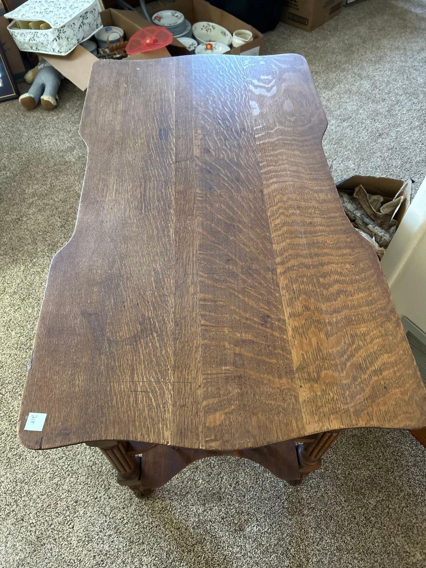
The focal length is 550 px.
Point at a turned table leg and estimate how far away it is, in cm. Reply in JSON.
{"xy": [123, 464], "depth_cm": 167.1}
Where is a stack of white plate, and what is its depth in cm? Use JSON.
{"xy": [173, 22], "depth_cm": 301.1}
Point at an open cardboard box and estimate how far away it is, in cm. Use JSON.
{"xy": [86, 59], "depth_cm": 274.4}
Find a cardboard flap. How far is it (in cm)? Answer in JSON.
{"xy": [74, 65], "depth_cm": 275.0}
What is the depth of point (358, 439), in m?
1.977
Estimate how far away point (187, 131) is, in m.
1.793
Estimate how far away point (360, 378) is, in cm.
142.1
